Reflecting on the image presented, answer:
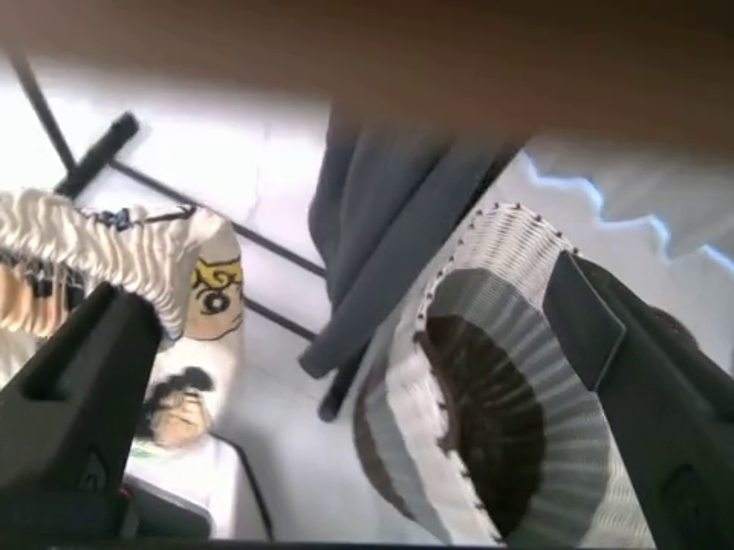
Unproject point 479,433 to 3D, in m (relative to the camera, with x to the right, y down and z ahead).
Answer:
(0.213, 0.304, 0.970)

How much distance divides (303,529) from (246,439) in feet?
0.65

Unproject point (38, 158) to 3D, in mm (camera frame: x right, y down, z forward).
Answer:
(-762, -273, 1081)

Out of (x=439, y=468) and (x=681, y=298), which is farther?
(x=681, y=298)

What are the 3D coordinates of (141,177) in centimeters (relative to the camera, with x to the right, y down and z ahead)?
(-53.2, -22.9, 112.1)

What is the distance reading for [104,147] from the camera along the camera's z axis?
1114mm

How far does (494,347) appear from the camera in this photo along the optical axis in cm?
95.5

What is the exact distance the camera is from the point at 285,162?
1214 mm

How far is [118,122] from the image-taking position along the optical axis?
115.0cm

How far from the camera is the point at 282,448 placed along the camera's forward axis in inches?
37.80

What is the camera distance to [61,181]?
1050 millimetres

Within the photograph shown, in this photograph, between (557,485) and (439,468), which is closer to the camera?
(439,468)

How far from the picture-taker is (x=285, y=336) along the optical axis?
1043 mm

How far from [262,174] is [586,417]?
33.54 inches

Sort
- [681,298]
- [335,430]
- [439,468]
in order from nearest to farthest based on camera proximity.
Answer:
[439,468] → [335,430] → [681,298]

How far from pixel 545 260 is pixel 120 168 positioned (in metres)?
0.95

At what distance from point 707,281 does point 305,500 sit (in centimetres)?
116.6

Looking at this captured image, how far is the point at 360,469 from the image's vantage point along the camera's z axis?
97.8cm

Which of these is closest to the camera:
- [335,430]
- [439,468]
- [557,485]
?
[439,468]

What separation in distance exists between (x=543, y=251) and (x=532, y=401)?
0.30 m

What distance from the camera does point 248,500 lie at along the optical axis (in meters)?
0.68

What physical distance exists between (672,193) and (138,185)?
1349 millimetres

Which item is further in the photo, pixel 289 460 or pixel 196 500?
pixel 289 460
